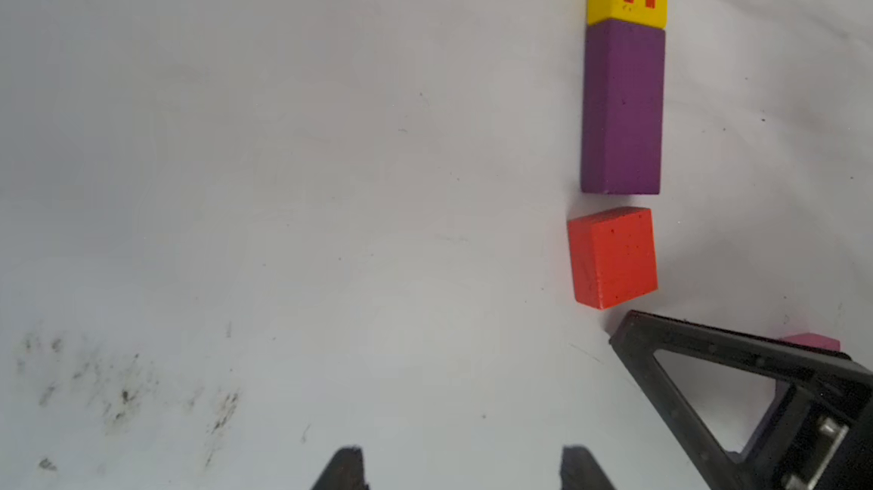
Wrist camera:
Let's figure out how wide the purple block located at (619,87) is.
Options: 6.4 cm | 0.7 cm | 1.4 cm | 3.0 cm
3.0 cm
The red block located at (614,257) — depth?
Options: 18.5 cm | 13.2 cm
18.5 cm
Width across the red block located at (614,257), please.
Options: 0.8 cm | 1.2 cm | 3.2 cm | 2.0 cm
3.2 cm
